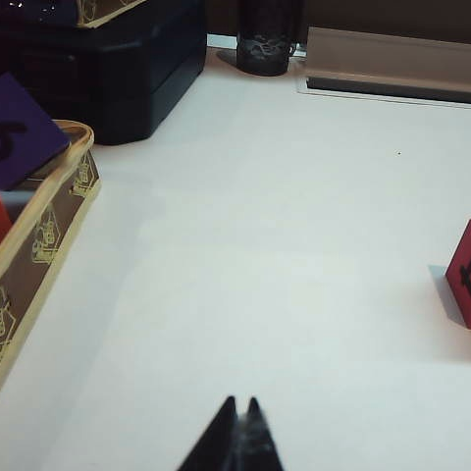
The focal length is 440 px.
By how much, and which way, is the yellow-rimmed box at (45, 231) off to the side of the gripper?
The off-center distance of the yellow-rimmed box at (45, 231) from the gripper centerline is 13.7 centimetres left.
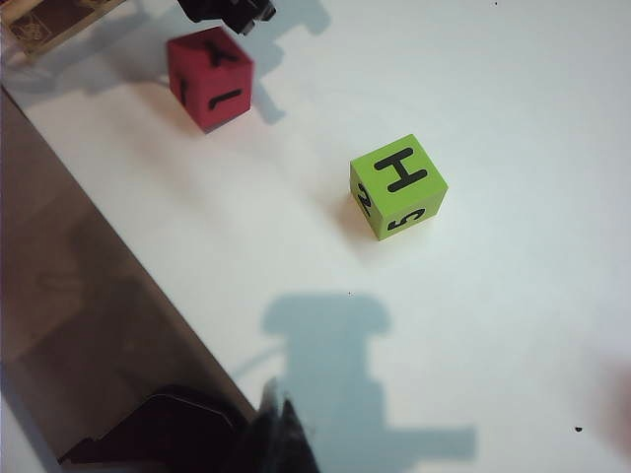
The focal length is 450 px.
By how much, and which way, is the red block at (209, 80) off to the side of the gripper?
The off-center distance of the red block at (209, 80) from the gripper centerline is 8.4 centimetres left.
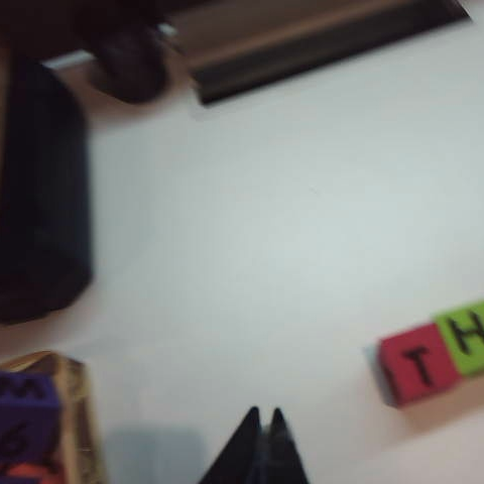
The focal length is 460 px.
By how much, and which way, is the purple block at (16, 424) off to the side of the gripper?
The off-center distance of the purple block at (16, 424) from the gripper centerline is 21.4 centimetres left.
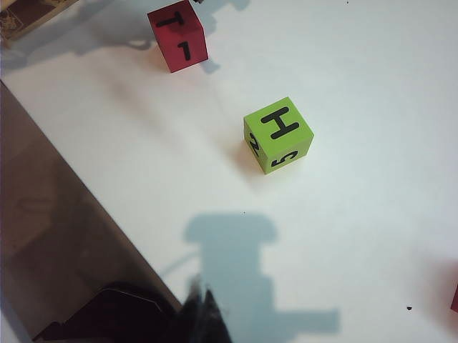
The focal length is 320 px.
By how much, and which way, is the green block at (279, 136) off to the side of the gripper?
The off-center distance of the green block at (279, 136) from the gripper centerline is 4.9 centimetres right.
